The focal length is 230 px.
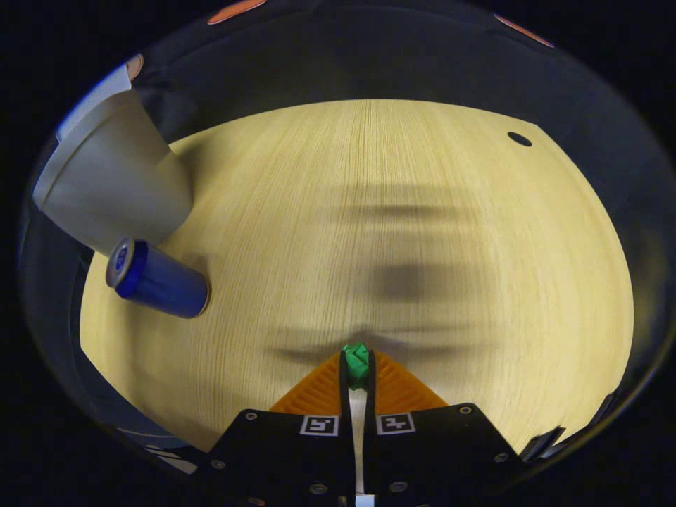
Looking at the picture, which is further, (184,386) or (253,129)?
(253,129)

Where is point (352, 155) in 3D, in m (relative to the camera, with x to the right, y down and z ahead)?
(0.019, -0.156, 0.295)

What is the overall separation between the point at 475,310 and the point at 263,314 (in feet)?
0.66

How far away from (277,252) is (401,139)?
0.26 m

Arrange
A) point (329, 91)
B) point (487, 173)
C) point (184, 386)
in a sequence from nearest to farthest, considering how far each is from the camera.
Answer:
point (184, 386) → point (487, 173) → point (329, 91)

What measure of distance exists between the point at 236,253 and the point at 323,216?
0.11 metres

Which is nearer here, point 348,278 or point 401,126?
point 348,278

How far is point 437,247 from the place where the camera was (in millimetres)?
212

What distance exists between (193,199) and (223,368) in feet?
0.96

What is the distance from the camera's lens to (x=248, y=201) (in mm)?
285

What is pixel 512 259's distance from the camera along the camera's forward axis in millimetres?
189

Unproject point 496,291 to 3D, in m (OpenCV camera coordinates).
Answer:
(0.151, 0.041, 0.179)

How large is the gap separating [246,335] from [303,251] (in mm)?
113

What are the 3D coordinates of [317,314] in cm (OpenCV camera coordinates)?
(-1.9, 6.2, 19.9)

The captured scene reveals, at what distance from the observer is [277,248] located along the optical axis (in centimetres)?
24.0

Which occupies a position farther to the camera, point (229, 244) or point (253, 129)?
point (253, 129)

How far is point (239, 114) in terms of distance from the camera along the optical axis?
0.40 m

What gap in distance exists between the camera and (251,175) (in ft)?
1.03

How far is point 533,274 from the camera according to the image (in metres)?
0.18

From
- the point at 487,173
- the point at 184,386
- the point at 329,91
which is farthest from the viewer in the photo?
the point at 329,91

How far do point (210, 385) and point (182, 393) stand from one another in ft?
0.20

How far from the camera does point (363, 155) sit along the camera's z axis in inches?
11.47

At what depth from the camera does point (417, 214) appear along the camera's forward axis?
233mm
